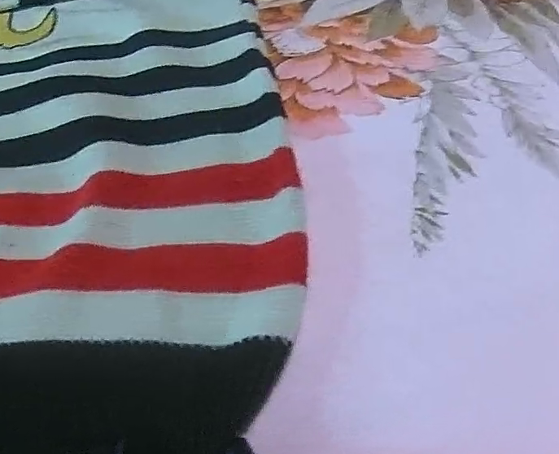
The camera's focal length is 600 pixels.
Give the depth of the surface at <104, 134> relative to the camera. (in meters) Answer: The depth of the surface at <104, 134> is 0.234 m.
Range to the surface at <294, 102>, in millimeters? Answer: In camera coordinates, the surface at <294, 102> has a depth of 252 mm.
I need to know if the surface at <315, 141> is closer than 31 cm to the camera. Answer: yes
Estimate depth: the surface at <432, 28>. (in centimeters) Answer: From the viewpoint of this photo, the surface at <432, 28> is 29.2 cm away.
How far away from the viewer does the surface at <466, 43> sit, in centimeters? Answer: Along the camera's viewing axis, the surface at <466, 43> is 28.2 cm out.
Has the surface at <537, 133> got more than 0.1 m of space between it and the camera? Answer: yes
